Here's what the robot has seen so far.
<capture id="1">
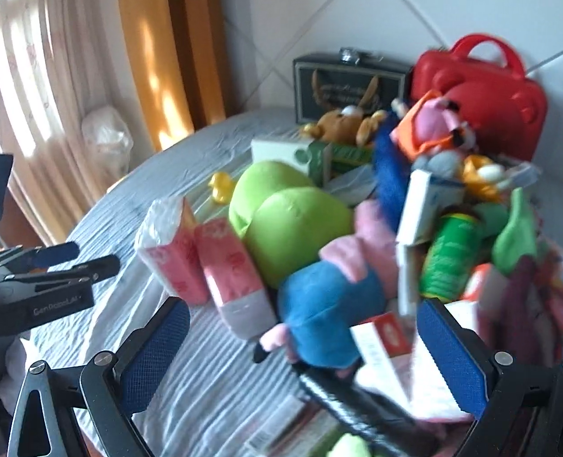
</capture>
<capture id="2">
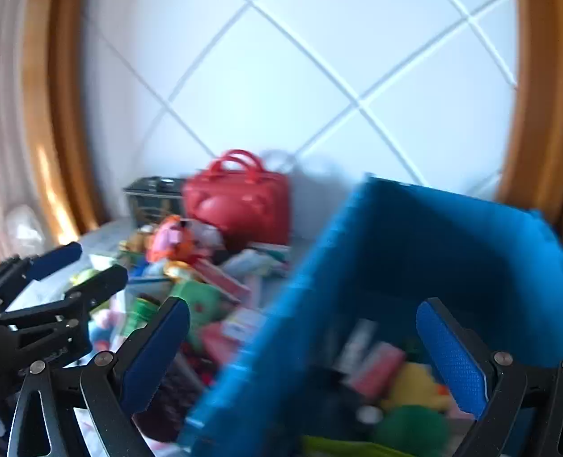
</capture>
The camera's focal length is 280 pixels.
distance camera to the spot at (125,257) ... 67.8 cm
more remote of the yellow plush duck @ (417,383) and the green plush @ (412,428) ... the yellow plush duck
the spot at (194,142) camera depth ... 82.5 cm
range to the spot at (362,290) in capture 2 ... 60.6 cm
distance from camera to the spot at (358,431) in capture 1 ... 17.0 cm
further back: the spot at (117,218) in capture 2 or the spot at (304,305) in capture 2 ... the spot at (117,218) in capture 2
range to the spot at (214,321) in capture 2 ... 54.3 cm
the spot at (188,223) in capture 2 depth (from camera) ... 65.1 cm
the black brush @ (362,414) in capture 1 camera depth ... 17.9 cm
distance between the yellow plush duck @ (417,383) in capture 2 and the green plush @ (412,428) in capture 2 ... 8.0 cm
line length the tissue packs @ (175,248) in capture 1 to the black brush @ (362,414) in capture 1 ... 23.2 cm
